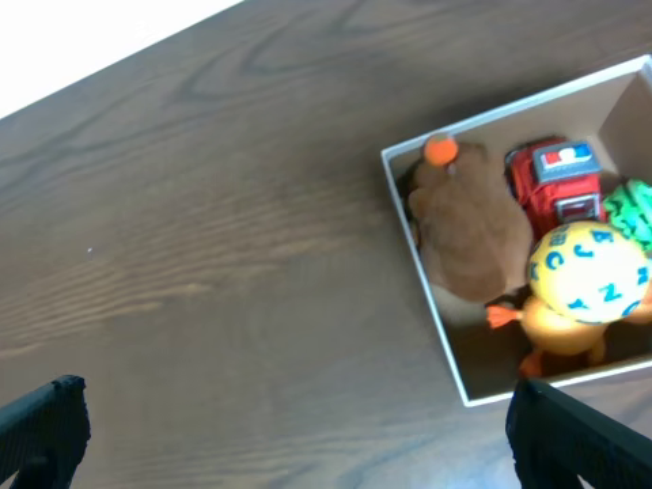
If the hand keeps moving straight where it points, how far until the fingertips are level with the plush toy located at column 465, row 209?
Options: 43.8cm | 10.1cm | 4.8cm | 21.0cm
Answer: 21.0cm
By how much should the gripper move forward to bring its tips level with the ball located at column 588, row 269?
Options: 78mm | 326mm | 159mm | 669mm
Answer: 159mm
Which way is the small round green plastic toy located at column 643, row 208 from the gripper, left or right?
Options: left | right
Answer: right
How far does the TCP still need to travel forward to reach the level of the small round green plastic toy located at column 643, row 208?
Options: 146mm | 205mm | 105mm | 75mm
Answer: 205mm
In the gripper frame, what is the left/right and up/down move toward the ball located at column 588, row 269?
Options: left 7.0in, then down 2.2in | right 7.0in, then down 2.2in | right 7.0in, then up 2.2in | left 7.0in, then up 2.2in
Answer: right 7.0in, then down 2.2in
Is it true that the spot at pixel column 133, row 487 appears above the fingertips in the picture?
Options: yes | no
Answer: no
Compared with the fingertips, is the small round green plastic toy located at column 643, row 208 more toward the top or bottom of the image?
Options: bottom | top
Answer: top
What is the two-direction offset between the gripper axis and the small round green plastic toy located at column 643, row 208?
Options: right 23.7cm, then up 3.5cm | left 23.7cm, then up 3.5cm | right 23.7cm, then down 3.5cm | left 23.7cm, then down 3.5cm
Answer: right 23.7cm, then down 3.5cm
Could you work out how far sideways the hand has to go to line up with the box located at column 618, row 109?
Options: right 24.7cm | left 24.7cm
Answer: right 24.7cm
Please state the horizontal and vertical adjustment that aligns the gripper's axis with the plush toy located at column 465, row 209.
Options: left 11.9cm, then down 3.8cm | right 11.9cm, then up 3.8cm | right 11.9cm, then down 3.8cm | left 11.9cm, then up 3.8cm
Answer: right 11.9cm, then down 3.8cm
